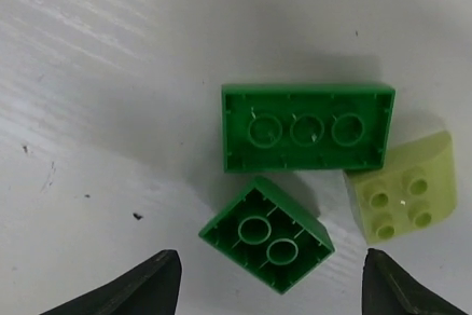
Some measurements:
Operator: If the box drawn around the pale yellow-green studded plastic brick @ 397,200 is expanded until it covers the dark green lego @ 279,127 too, which vertical edge of the box stays where it was, the left or right one? Format: JSON
Robot: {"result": "right"}
Operator: Which way, right or left, should the pale yellow-green studded plastic brick @ 397,200 be pushed, as seen from the camera, to bring it to the middle of the picture? Format: JSON
Robot: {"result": "left"}
